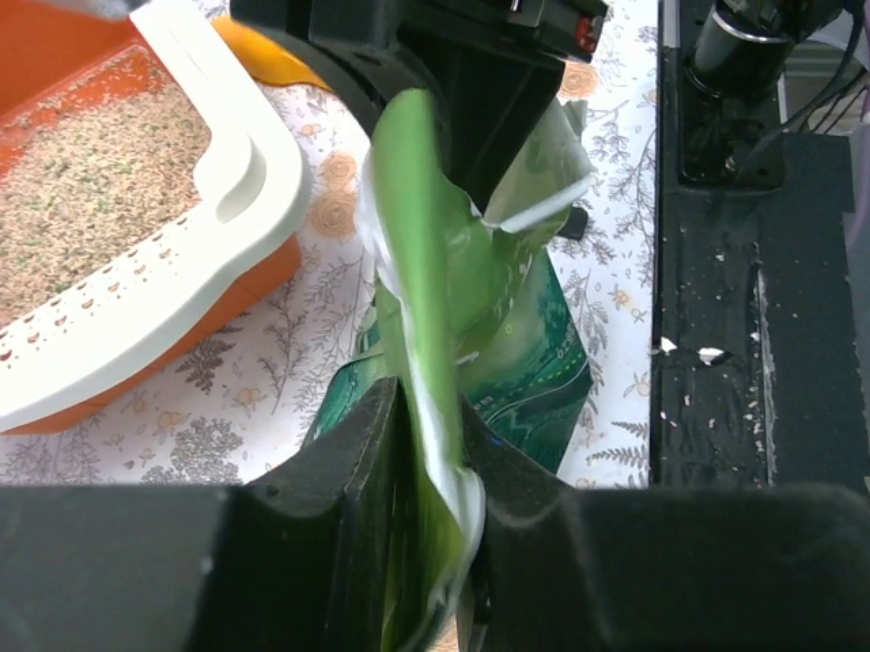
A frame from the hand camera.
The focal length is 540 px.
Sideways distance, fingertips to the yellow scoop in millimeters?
left 135
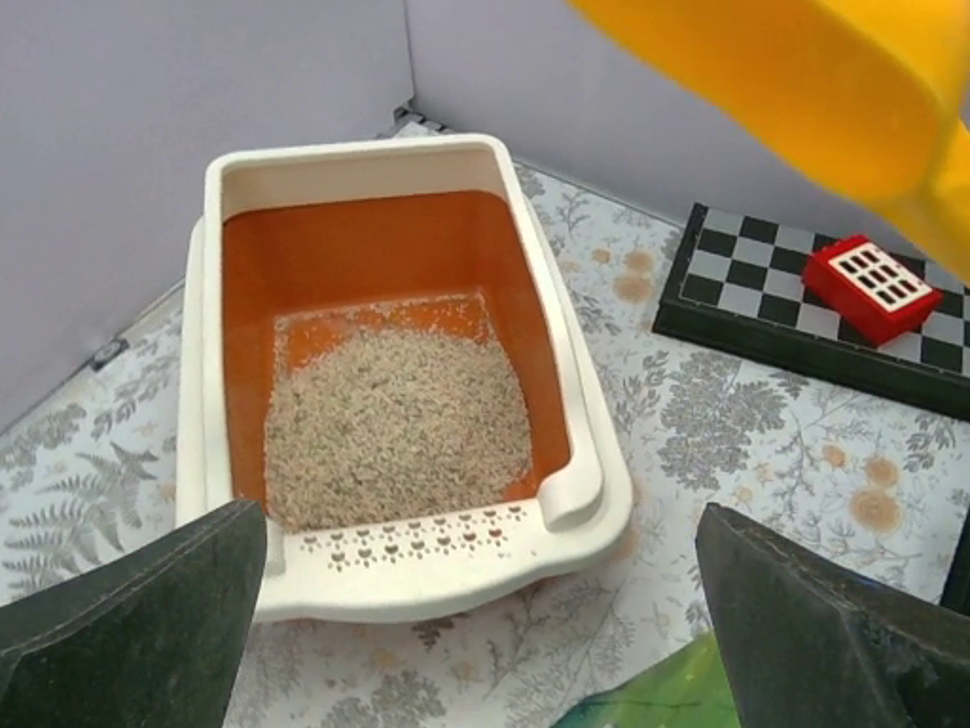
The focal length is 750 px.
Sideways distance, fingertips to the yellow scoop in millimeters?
right 76
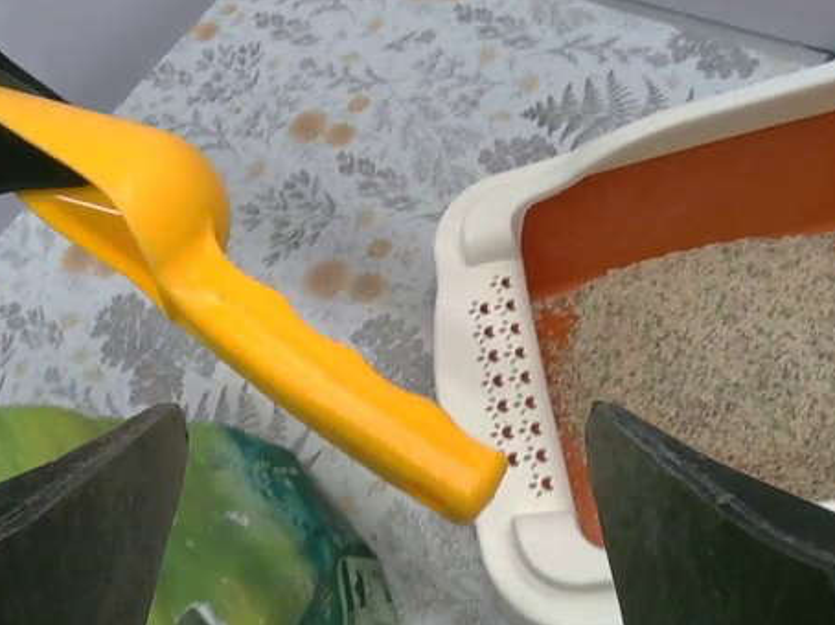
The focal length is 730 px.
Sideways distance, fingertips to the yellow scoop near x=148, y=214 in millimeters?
left 70
